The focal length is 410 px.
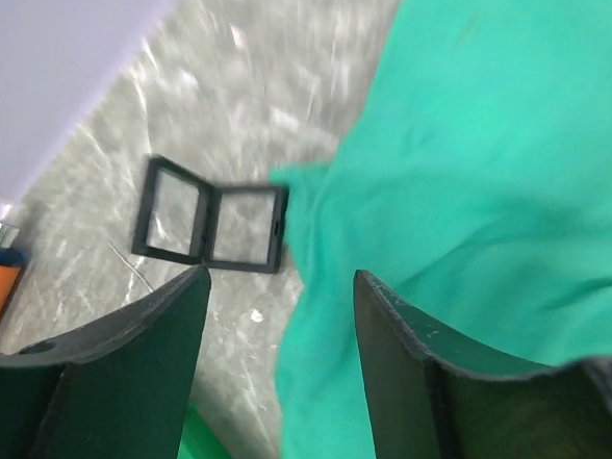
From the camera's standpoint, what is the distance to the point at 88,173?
1.265ft

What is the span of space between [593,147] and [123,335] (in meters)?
0.308

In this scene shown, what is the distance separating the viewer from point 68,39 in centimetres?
35.5

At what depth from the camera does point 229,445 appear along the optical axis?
30.0 centimetres

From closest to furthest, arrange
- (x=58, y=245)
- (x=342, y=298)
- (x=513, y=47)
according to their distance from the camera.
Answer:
(x=342, y=298)
(x=513, y=47)
(x=58, y=245)

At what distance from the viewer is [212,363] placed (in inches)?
12.46

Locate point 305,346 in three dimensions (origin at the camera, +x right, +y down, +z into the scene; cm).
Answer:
(0.0, 8.0, 27.8)

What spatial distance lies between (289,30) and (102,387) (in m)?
0.358

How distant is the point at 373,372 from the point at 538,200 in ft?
0.682

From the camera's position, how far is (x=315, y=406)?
10.66 inches

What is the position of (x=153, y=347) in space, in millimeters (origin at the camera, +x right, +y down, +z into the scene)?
(-36, 28, 95)

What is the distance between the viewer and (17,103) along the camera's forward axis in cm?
35.6

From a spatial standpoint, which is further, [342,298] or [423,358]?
[342,298]

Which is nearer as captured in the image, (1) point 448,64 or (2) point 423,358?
(2) point 423,358

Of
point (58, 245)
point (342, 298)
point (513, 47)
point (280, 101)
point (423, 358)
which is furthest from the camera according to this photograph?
point (58, 245)

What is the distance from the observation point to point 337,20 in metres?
0.352

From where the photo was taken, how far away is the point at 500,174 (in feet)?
0.893

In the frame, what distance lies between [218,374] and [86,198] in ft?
0.689

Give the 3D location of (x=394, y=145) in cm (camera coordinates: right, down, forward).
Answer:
(6.2, -5.9, 28.8)

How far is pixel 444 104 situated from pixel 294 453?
10.38 inches

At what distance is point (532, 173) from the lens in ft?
0.889

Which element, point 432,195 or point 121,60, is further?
point 121,60

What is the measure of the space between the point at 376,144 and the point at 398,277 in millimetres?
95
